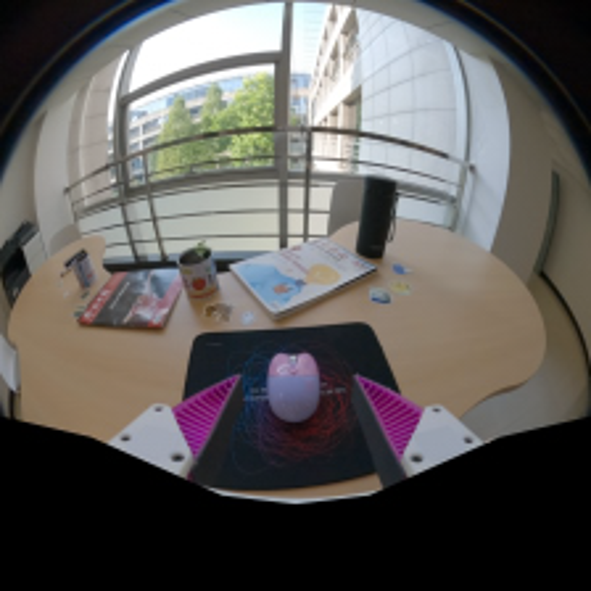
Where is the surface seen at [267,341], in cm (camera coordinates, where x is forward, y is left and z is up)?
(35.5, 4.4, -7.3)

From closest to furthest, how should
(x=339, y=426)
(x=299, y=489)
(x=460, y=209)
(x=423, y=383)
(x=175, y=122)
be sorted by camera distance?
(x=299, y=489) < (x=339, y=426) < (x=423, y=383) < (x=175, y=122) < (x=460, y=209)

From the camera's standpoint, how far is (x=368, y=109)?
129.5 centimetres

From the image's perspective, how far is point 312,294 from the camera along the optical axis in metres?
0.439

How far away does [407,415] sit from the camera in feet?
0.312

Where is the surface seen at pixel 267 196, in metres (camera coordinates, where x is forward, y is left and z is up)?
(1.630, 0.212, 0.742)

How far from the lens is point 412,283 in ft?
1.630

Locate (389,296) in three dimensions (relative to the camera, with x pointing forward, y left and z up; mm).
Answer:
(454, -194, -4)

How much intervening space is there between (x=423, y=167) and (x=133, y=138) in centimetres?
250.3

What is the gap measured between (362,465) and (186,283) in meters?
0.417

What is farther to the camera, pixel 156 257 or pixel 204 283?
pixel 156 257

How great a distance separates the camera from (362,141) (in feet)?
4.443

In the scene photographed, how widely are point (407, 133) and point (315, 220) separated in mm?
1134

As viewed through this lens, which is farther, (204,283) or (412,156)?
(412,156)

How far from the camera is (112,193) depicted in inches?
59.87

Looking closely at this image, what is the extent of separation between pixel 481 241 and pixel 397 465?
195.7 cm

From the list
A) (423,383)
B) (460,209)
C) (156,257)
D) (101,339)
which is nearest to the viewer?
(423,383)

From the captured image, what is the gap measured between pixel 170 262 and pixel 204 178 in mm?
844

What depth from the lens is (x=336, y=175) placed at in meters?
1.541

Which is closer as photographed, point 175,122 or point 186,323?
point 186,323

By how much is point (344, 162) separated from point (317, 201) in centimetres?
37.2

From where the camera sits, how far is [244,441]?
0.228 meters

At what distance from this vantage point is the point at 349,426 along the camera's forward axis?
0.810 feet
